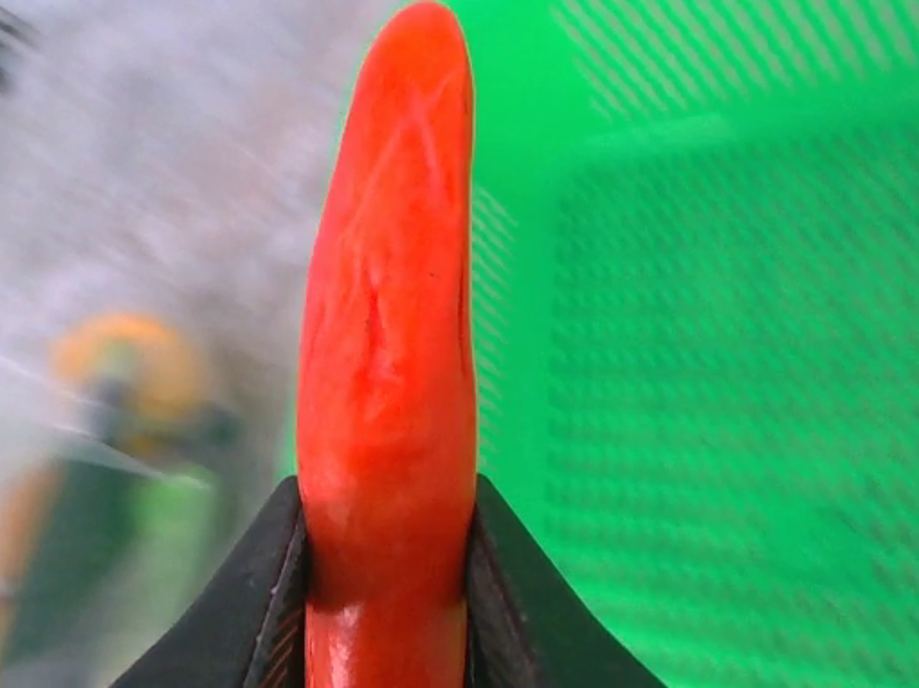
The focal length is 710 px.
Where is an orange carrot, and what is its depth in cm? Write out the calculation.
Location: (386, 416)
Opposite edges: (301, 344), (469, 344)
Span in pixels = 469 - 301 = 168 px
Real span ≈ 1.9 cm
Depth = focal length * real span / span in pixels = 710 * 1.9 / 168 = 8.0 cm
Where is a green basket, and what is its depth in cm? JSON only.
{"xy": [707, 49], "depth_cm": 24.7}
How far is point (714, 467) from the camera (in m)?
0.24
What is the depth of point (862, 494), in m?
0.21
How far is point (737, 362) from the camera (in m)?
0.24
